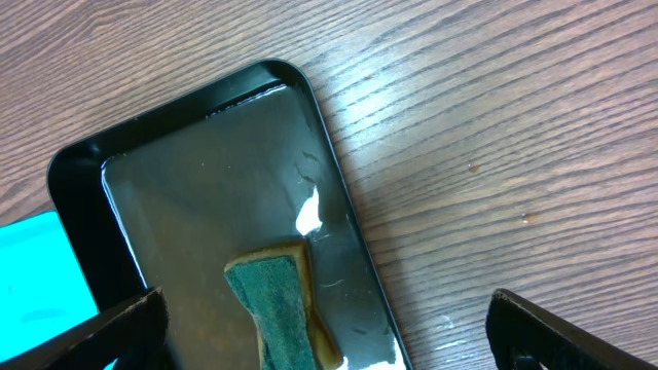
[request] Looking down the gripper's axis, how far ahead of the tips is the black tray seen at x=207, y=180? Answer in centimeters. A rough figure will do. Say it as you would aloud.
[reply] fourteen centimetres
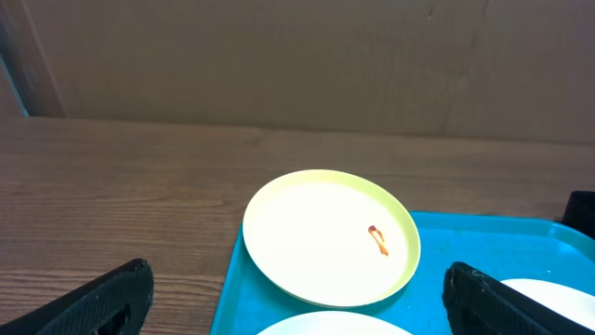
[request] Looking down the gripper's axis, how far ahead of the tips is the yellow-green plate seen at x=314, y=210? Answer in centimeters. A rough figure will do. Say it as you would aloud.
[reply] twenty-three centimetres
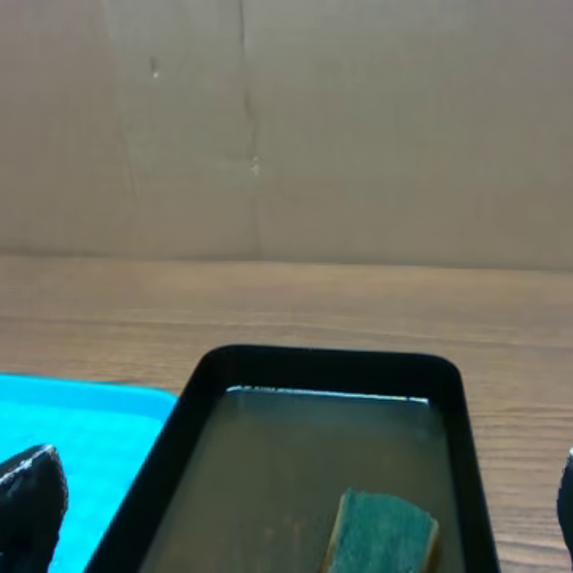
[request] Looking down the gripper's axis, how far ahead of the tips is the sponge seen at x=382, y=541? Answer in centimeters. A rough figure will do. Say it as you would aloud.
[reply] ten centimetres
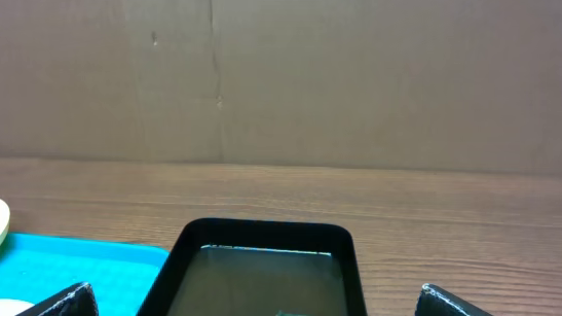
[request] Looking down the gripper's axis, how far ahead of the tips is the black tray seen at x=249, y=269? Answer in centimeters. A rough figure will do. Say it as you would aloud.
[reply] twenty-two centimetres
